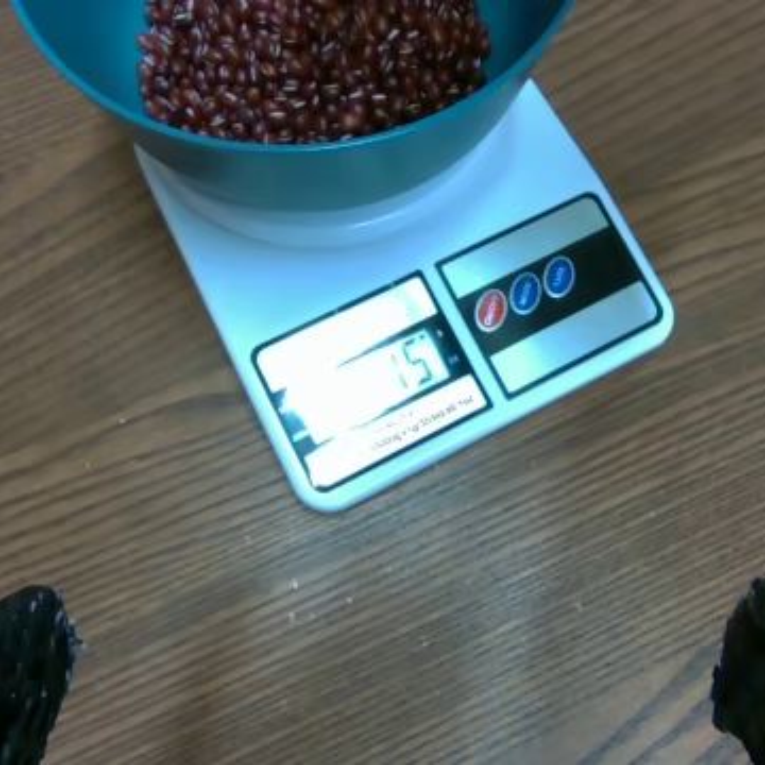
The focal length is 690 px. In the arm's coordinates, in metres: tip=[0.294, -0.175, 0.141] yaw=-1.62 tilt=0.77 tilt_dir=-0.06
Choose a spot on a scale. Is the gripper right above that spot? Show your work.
Scale: at (428, 309)
Going straight down, the gripper lands at: (396, 618)
Gap right in the image ≈ 0.009 m
Gap up in the image ≈ 0.105 m
Image right, in the arm's axes = (cos(yaw), sin(yaw)) = (cos(-1.62), sin(-1.62)) = (-0.049, -0.999)
Image up, in the arm's axes = (-sin(yaw), cos(yaw)) = (0.999, -0.049)
Move = gap right × image right + gap up × image up = 0.009 × (-0.049, -0.999) + 0.105 × (0.999, -0.049) = (0.104, -0.014) m
Goal = tip + move = (0.294, -0.175) + (0.104, -0.014) = (0.398, -0.189) m
Distance to move = √(0.104² + (-0.014)²) = 0.105 m
Lined up (within 0.02 m)? 0.105 ≥ 0.02, so no
